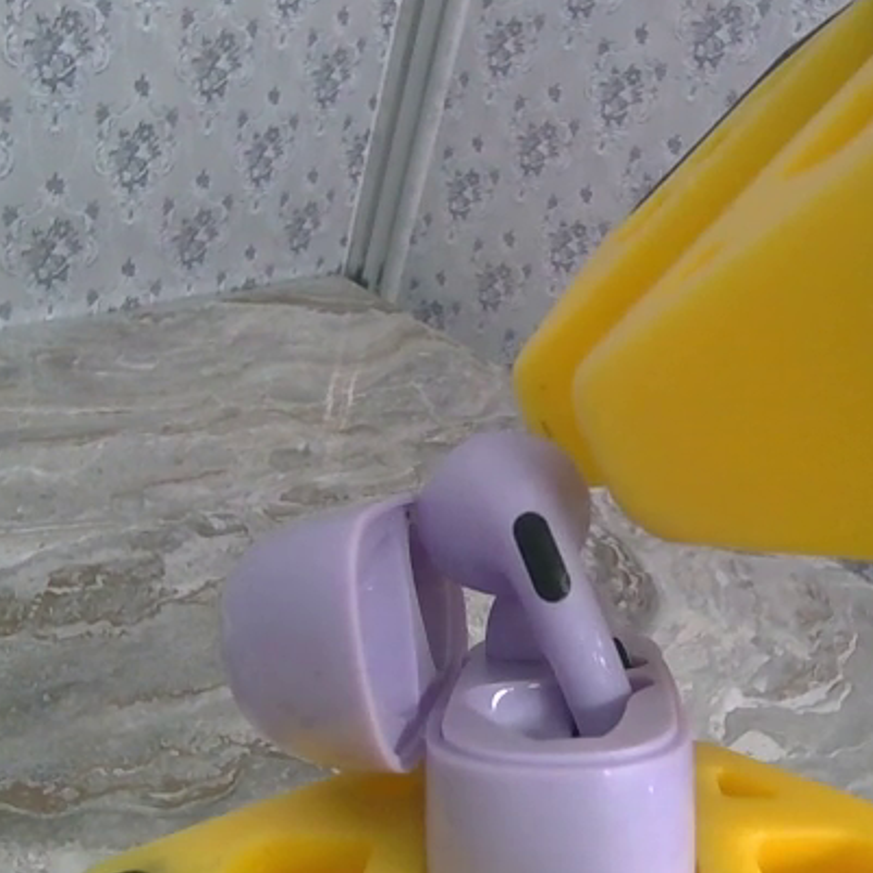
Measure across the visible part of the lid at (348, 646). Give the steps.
Physical size: about 1.9 cm
Edge pixels: (316, 518), (379, 770)
Size in pixels = sqrt((379 - 316)^2 + (770 - 518)^2) = 260 px
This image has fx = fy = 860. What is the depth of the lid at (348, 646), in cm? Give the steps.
Depth = focal length * physical size / size in pixels = 860 * 1.9 / 260 = 6.3 cm
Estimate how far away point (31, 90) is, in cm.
50.6
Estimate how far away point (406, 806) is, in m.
0.071
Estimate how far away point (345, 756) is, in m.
0.063
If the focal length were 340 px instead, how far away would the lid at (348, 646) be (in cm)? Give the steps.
Depth = focal length * physical size / size in pixels = 340 * 1.9 / 260 = 2.5 cm
